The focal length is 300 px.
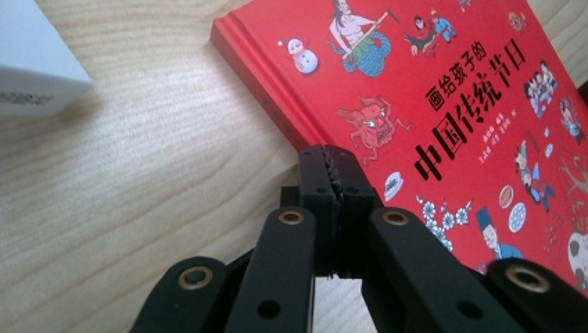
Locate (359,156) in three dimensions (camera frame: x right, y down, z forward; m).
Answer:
(0.022, -0.003, 0.100)

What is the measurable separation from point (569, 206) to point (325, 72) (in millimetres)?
166

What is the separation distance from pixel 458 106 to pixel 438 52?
0.025m

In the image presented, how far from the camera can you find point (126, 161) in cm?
9.1

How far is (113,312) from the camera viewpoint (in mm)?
84

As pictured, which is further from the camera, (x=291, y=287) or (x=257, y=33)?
(x=257, y=33)

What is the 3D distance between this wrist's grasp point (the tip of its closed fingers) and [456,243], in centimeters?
5.7

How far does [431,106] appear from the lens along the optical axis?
0.397 ft

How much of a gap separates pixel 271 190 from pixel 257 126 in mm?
24

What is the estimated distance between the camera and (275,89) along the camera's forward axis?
0.342 feet

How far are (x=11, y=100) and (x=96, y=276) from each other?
1.95 inches

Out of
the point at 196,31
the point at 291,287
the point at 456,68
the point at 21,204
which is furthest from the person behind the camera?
the point at 456,68

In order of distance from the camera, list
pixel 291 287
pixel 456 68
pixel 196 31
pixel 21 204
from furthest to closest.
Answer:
pixel 456 68 > pixel 196 31 > pixel 21 204 > pixel 291 287

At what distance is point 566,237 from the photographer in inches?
6.32

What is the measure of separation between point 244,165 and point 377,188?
0.046 metres

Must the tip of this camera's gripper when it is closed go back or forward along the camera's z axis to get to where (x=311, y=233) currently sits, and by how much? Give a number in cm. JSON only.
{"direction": "back", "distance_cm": 4.8}

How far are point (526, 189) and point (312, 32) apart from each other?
13.4 cm

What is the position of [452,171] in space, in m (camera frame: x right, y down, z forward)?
(0.064, 0.002, 0.121)

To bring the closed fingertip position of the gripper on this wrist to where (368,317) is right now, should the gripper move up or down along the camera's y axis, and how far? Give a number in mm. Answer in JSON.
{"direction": "down", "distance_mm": 51}

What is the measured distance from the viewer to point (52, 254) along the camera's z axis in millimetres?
81

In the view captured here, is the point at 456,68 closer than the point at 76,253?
No

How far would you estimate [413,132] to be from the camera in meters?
0.113

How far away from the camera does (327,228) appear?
0.076m

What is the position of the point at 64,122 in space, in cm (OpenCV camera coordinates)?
(-6.6, -1.3, 8.6)

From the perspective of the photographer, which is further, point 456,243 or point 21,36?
point 456,243

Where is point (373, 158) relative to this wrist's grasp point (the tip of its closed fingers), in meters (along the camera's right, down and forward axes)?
(0.017, -0.010, -0.012)

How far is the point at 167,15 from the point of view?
0.102 meters
